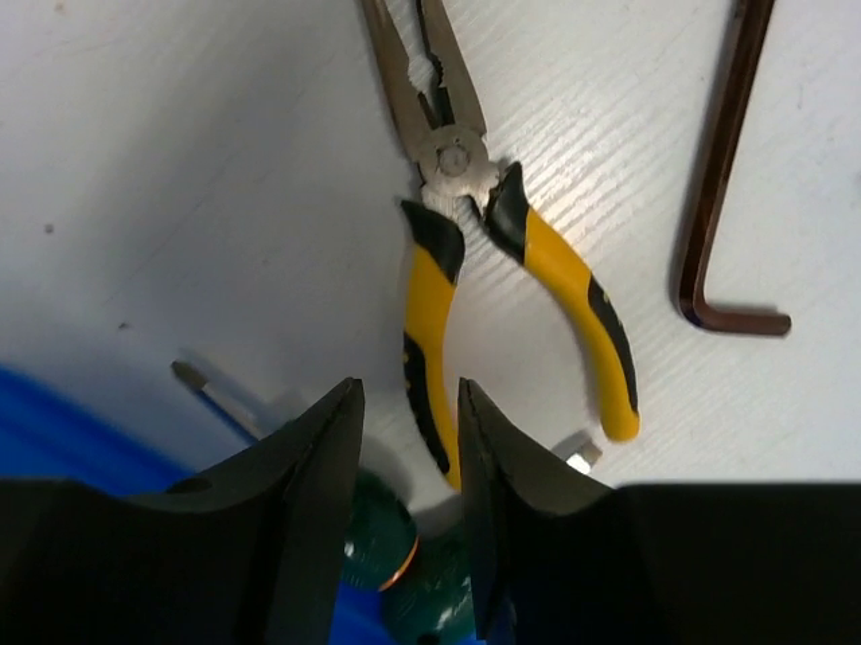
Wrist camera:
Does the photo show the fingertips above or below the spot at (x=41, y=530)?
Above.

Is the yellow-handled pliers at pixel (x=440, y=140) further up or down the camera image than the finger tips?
Up.

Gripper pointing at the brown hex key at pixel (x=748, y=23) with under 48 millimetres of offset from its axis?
No.

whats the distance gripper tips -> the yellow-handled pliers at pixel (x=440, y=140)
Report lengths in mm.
Roughly 69 millimetres.

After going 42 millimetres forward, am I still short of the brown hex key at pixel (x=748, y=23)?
Yes.

